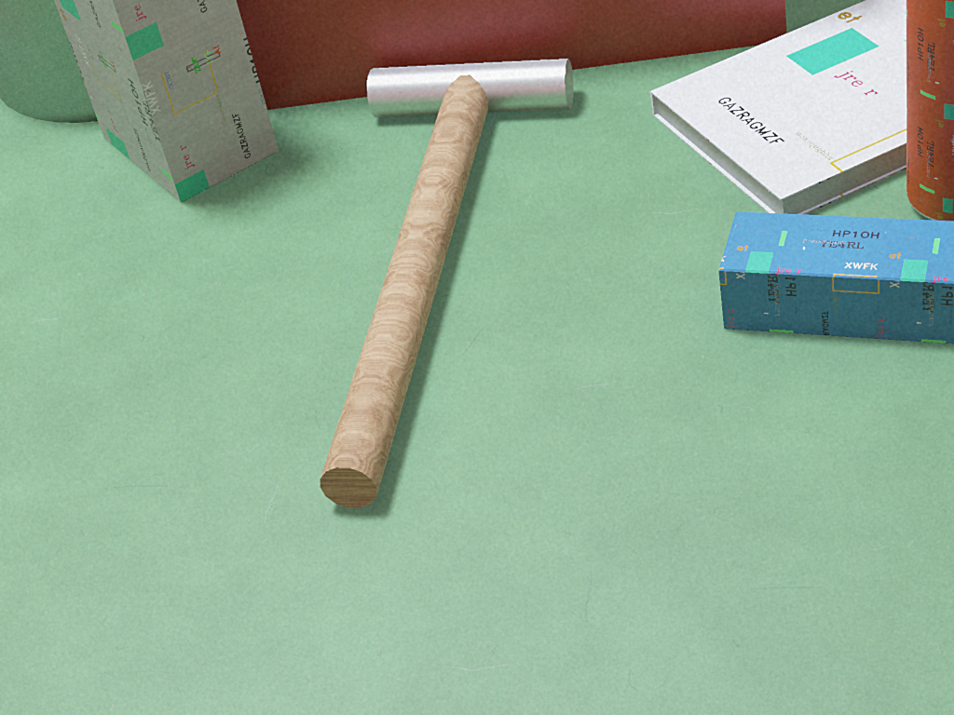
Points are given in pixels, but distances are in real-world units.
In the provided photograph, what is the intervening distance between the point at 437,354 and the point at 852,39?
11.73 inches

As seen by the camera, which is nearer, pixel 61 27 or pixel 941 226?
pixel 941 226

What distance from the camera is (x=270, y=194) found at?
0.94m

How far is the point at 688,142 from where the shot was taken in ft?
2.98

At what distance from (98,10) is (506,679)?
0.43 metres

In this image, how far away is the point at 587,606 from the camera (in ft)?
2.25

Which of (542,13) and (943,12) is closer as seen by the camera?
(943,12)

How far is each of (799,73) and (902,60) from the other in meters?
0.05

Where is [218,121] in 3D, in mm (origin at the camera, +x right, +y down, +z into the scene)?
(-138, -126, 935)

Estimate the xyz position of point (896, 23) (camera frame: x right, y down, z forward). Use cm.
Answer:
(22.4, -17.8, 93.6)

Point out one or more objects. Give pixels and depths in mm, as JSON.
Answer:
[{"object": "hammer", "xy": [423, 243], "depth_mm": 842}]

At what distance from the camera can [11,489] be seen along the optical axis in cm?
79.4

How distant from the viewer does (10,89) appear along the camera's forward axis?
1034 millimetres

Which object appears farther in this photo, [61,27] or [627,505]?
[61,27]

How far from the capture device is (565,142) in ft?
3.05

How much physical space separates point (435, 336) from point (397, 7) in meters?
0.23

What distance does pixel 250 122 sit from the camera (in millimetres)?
948

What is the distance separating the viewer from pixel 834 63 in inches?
36.09
